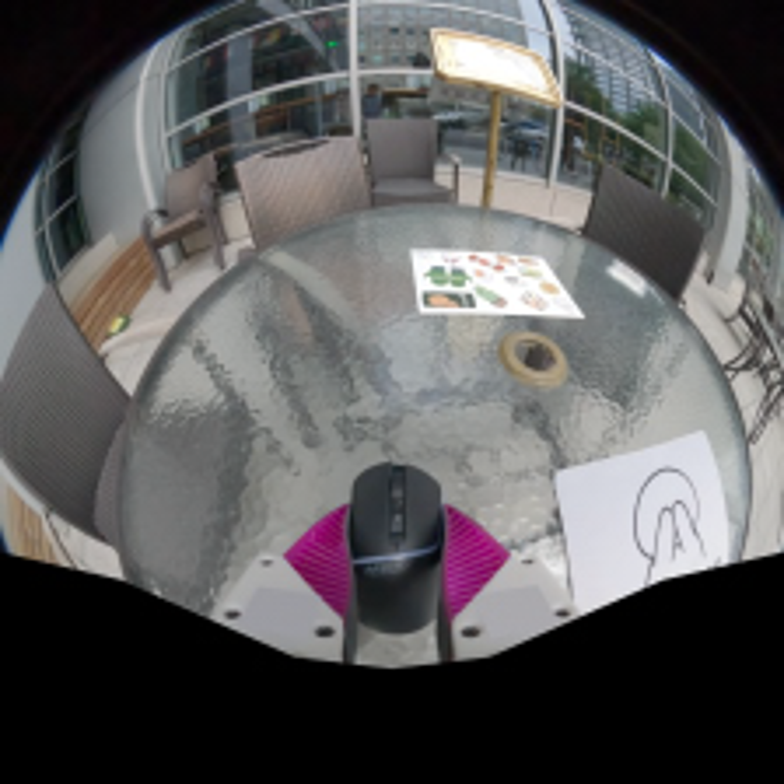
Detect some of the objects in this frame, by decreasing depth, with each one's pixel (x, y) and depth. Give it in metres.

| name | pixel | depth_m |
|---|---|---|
| gray wicker chair | [190, 197] | 1.739 |
| gray wicker chair | [400, 152] | 1.712 |
| gray wicker chair | [292, 187] | 0.901 |
| paper with food pictures | [446, 281] | 0.369 |
| beige ring | [505, 348] | 0.295 |

